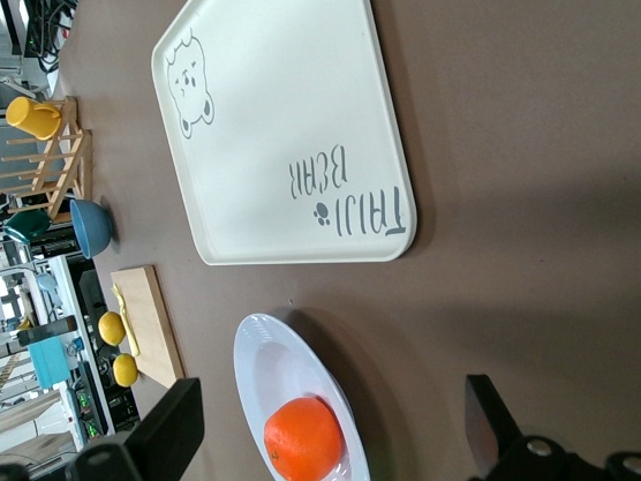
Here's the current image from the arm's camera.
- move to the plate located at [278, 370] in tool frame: 7.5 cm left, 12.9 cm down and 28.2 cm forward
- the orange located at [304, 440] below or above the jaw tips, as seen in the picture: below
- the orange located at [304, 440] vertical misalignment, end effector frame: 15.1 cm down
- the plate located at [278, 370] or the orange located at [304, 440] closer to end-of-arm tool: the orange
